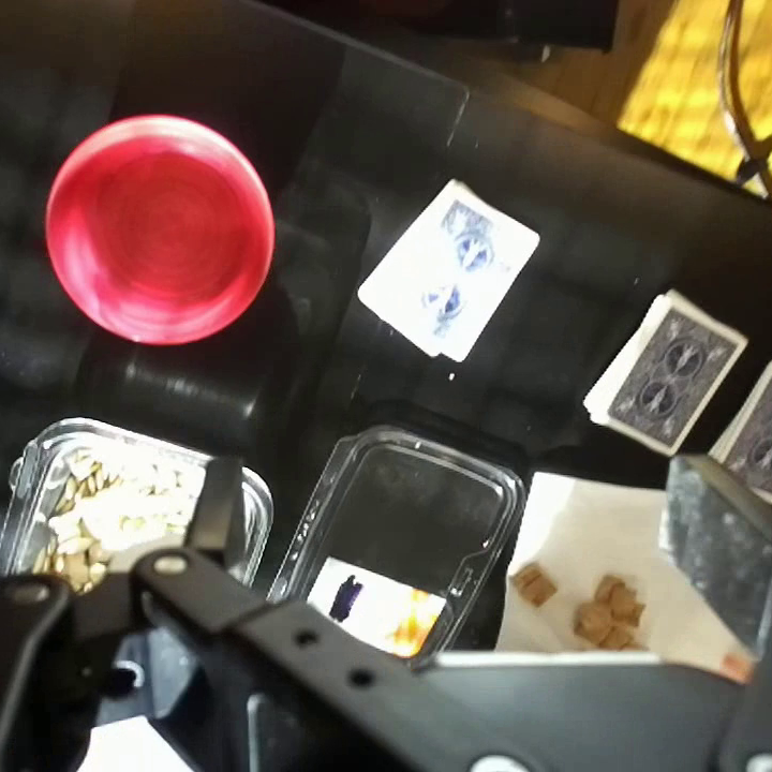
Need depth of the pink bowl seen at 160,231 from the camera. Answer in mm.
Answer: 471 millimetres.
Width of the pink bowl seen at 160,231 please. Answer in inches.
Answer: 4.9 inches.
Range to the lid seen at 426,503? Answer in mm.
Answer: 527 millimetres.
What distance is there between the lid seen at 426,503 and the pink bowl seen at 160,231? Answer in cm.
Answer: 24.6 centimetres.
